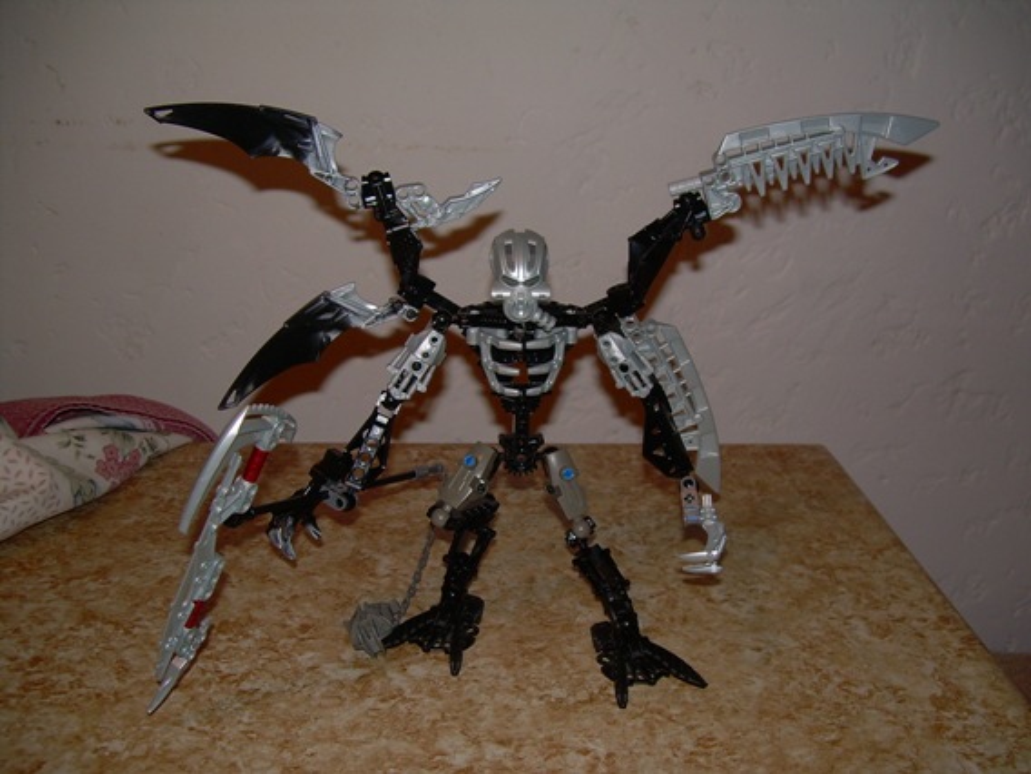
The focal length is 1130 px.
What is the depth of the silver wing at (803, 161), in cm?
55.5
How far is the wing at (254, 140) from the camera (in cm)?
55.0
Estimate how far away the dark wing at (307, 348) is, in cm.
55.7
